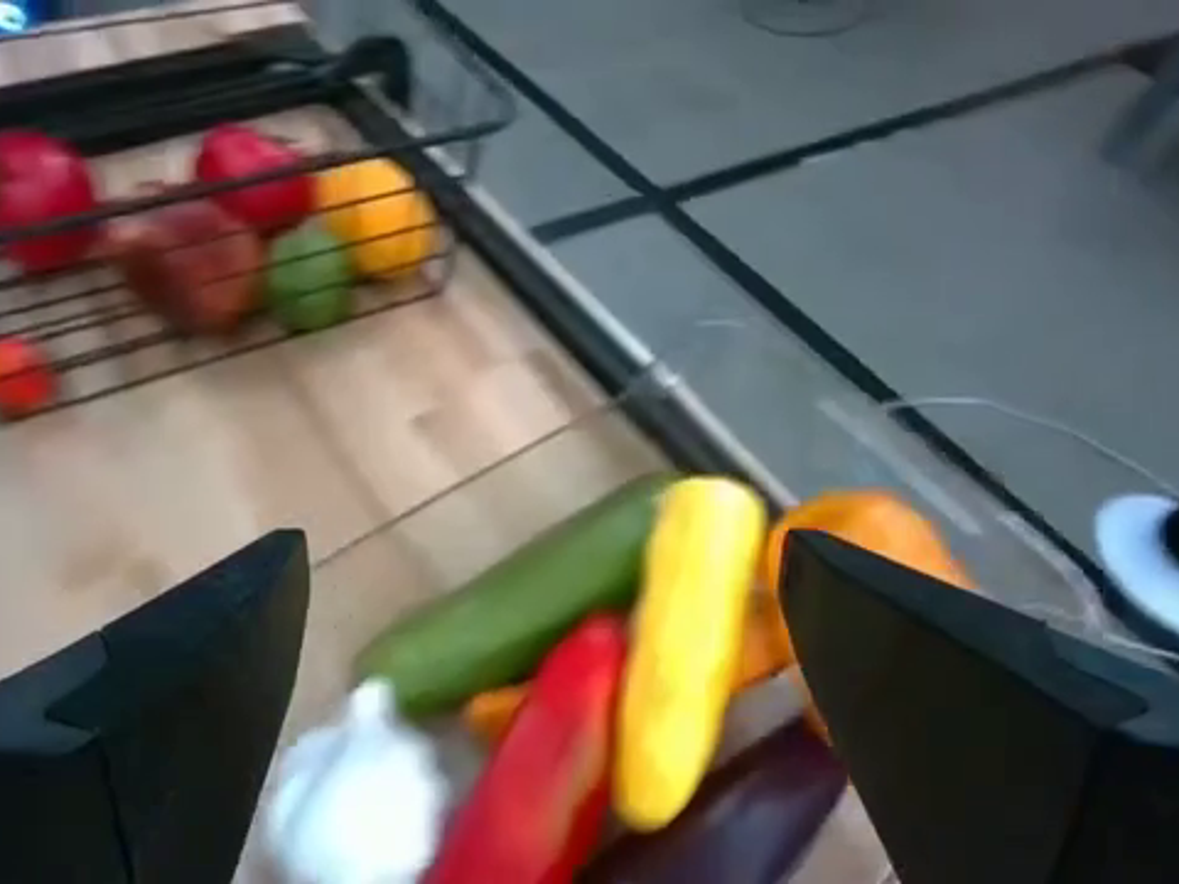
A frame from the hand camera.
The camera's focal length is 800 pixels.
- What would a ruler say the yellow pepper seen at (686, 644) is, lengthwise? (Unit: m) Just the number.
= 0.120
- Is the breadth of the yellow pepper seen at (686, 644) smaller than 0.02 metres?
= No.
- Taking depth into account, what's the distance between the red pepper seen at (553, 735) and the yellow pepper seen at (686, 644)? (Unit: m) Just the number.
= 0.053
